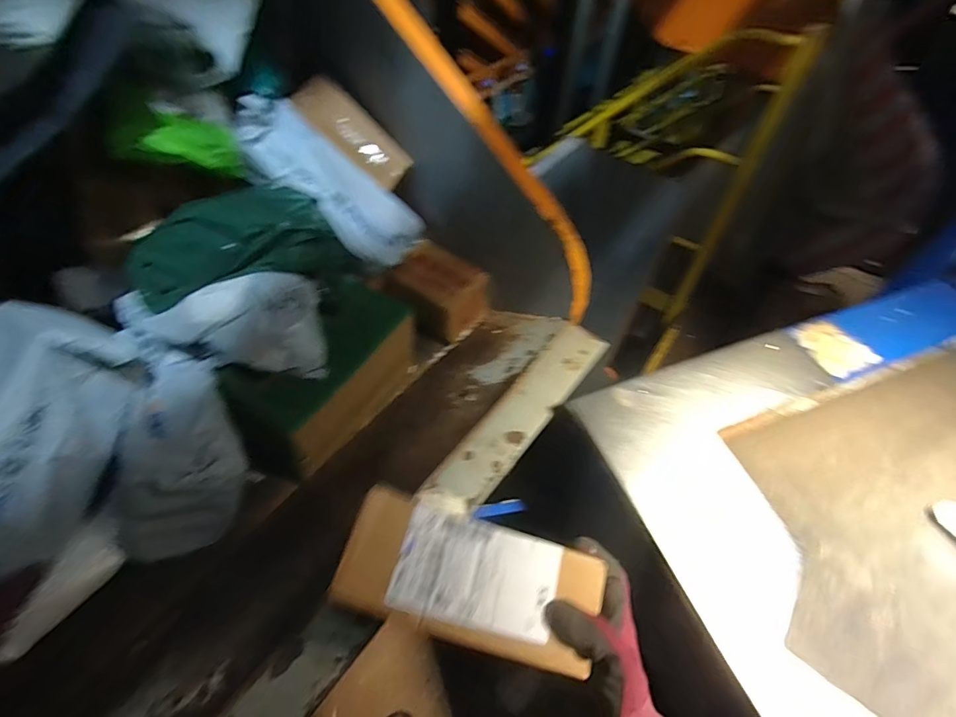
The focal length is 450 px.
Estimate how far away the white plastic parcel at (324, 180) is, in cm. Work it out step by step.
Endpoints: (236, 108), (403, 258)
Physical size ≈ 32.7 cm
Apparent size = √((403 - 236)² + (258 - 108)²) = 224 px
Distance from the camera = focal length · physical size / apparent size = 450 · 32.7 / 224 = 65.7 cm
